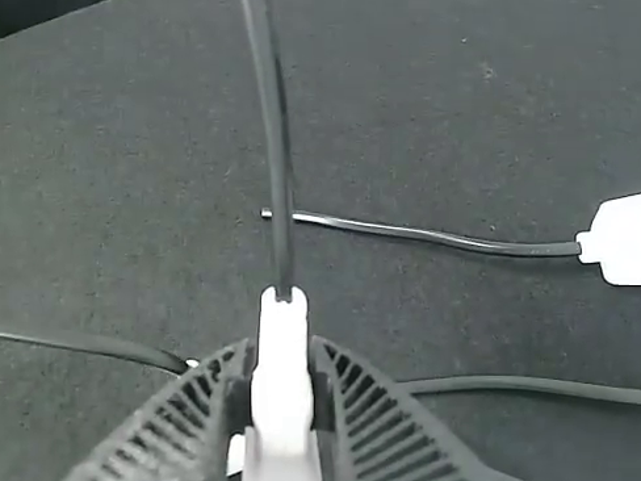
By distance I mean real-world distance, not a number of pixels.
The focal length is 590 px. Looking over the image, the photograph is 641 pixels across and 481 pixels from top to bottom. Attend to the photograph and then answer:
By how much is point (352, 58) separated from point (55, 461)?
225 mm

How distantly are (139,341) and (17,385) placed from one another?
56 millimetres

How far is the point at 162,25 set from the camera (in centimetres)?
35.0

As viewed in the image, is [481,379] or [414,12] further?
[414,12]

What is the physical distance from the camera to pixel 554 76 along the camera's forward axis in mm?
266

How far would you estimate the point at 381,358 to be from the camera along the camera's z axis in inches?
8.72

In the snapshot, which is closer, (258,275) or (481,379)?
(481,379)

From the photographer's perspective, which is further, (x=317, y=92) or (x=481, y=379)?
(x=317, y=92)

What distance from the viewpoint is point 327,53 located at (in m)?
0.307

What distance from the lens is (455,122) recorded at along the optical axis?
267 mm

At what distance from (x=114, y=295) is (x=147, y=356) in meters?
0.038

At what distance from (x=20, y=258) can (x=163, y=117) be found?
9.9 centimetres

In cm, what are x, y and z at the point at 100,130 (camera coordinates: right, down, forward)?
(-11.6, -5.8, 31.8)

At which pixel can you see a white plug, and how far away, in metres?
(283, 427), 0.117 metres

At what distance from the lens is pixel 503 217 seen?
23.9 cm

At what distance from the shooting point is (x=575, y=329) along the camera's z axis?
0.691ft

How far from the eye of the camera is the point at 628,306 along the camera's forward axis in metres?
0.210

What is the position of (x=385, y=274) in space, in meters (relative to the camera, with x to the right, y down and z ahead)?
(0.026, 0.013, 0.238)
